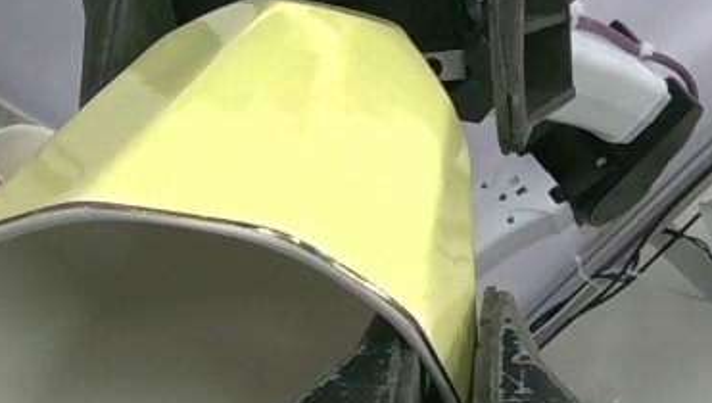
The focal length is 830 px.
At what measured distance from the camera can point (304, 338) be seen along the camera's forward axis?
0.17m

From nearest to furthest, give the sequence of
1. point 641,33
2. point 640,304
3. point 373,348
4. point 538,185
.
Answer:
1. point 373,348
2. point 538,185
3. point 641,33
4. point 640,304

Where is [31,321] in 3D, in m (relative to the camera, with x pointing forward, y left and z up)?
(0.145, 0.052, -0.020)

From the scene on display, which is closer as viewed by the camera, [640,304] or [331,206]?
[331,206]

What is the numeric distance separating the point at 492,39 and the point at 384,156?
68 millimetres

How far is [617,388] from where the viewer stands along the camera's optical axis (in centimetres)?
121.7

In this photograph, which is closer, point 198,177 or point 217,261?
point 198,177

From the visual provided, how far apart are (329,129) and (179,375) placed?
6.0 cm

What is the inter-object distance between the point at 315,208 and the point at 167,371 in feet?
0.21

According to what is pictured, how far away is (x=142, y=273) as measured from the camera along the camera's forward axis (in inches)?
6.25

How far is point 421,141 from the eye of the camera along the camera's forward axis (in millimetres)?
148

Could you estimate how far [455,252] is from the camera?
13.5 cm

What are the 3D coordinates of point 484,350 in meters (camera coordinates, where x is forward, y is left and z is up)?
(0.108, -0.017, -0.020)

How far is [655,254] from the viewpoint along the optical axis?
862 millimetres

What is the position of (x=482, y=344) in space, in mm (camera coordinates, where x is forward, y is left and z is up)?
(109, -17, -19)

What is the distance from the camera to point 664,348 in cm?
117.1

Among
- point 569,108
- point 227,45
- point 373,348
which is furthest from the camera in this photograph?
point 569,108

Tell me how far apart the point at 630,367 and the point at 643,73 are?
2.595ft

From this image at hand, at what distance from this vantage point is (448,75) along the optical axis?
0.26m

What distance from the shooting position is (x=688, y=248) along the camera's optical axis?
85.1 cm

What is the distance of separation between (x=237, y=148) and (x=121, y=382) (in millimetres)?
60

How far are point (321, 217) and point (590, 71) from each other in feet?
1.30

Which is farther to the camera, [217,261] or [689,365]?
[689,365]
